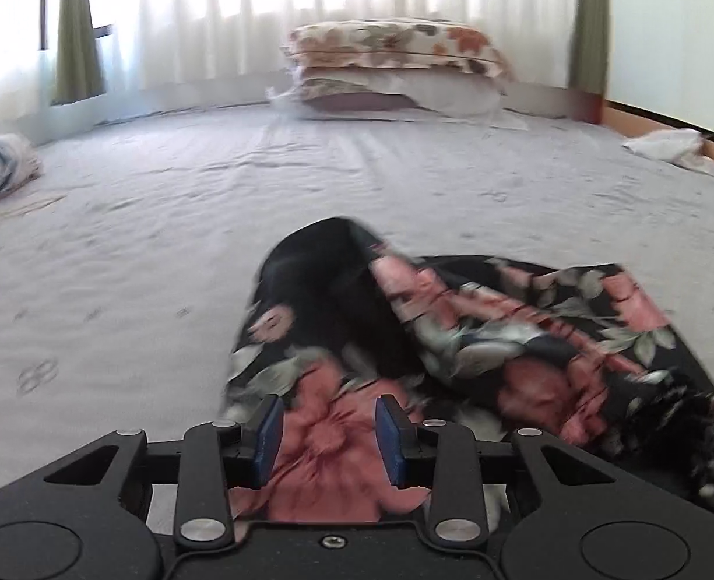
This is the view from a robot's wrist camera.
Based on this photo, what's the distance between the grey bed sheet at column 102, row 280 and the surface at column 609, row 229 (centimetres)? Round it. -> About 60 cm.
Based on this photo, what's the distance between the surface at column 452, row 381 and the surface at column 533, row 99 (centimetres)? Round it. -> About 189 cm.
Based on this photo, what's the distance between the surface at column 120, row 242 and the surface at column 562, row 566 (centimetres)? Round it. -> About 50 cm.
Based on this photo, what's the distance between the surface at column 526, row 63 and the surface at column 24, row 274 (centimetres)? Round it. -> About 194 cm.
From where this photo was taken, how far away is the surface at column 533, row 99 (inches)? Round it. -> About 67 in.
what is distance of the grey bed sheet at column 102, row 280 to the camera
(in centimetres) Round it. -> About 36 cm.
